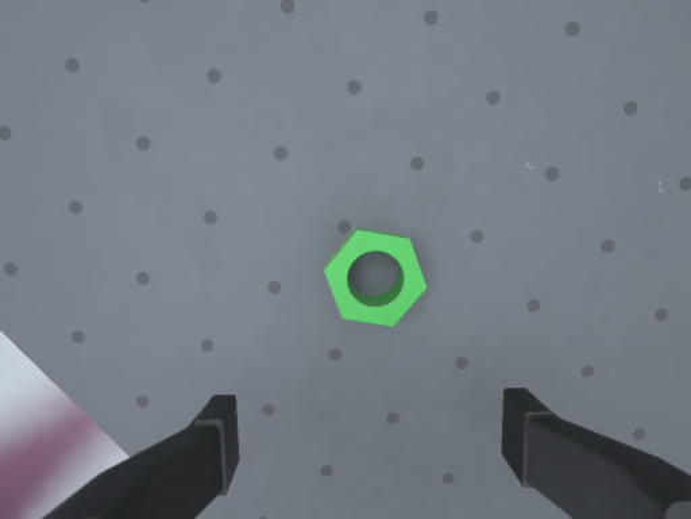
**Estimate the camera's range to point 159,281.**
Around 0.20 meters.

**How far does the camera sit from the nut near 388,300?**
Around 0.19 meters.

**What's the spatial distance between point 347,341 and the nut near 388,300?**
Around 0.03 meters.

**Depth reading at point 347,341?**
Around 0.21 meters.

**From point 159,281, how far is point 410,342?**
Around 0.12 meters.

